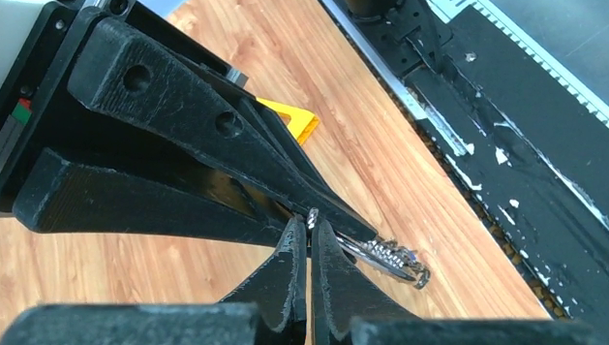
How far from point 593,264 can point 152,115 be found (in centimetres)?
33.5

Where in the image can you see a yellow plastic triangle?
[289,119]

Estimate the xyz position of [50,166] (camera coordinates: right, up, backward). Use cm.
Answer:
(-6.5, 0.2, -10.8)

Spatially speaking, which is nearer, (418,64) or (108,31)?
(108,31)

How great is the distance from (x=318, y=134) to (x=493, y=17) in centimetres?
21.0

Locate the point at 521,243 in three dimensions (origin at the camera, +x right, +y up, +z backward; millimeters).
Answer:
(177, -58, -334)

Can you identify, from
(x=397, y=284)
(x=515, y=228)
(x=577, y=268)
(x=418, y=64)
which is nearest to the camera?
(x=577, y=268)

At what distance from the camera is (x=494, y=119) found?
376 millimetres

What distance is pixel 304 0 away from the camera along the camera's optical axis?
52.8 centimetres

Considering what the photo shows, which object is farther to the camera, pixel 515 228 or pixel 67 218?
pixel 515 228

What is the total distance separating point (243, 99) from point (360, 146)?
269 mm

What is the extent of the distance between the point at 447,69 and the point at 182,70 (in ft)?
1.150

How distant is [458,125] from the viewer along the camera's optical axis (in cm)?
39.0

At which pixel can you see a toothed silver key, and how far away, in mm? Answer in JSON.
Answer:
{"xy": [390, 256], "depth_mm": 176}

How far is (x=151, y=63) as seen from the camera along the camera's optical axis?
0.361 ft

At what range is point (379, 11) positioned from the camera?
0.447 metres

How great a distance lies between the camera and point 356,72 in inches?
18.03

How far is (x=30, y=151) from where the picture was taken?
109 millimetres

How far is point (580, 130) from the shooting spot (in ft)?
1.121
